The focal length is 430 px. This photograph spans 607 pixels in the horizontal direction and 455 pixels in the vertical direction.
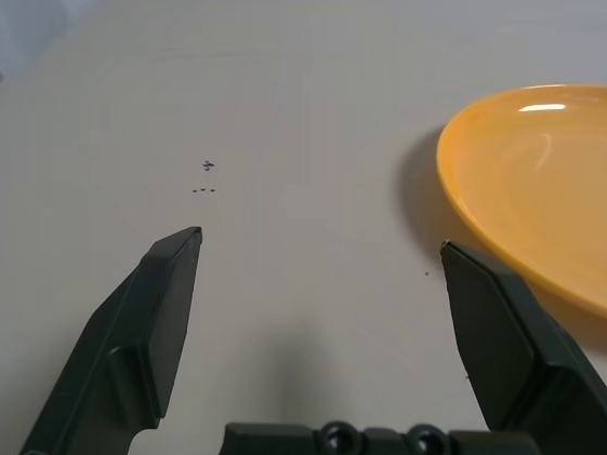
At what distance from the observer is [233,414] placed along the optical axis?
0.166 metres

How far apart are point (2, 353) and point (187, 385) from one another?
0.317 ft

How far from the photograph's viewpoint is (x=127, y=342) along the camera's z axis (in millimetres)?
77

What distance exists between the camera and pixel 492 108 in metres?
0.272

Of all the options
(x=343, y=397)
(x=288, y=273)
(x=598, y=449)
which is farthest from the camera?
(x=288, y=273)

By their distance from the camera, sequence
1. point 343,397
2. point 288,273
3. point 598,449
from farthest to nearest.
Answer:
1. point 288,273
2. point 343,397
3. point 598,449

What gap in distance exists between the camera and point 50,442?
6.0 centimetres

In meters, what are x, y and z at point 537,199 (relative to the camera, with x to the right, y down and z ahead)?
(0.126, -0.015, 0.235)

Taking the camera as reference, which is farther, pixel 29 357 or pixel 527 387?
pixel 29 357

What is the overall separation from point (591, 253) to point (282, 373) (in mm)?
156

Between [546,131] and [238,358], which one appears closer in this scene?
[238,358]

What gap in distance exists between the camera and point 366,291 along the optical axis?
20.4 cm

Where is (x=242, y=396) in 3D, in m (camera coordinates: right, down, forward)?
(-0.024, 0.068, 0.171)

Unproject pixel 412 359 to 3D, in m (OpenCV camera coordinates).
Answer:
(0.045, 0.054, 0.178)

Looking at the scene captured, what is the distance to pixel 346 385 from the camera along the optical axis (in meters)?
0.170

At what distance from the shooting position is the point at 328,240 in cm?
23.0

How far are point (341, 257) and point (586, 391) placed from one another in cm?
15.0

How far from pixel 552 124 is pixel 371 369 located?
20.7 centimetres

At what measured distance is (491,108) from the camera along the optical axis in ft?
0.891

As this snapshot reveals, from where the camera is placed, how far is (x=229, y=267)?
223mm

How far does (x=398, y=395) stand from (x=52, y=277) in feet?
0.616

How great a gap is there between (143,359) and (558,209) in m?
0.225
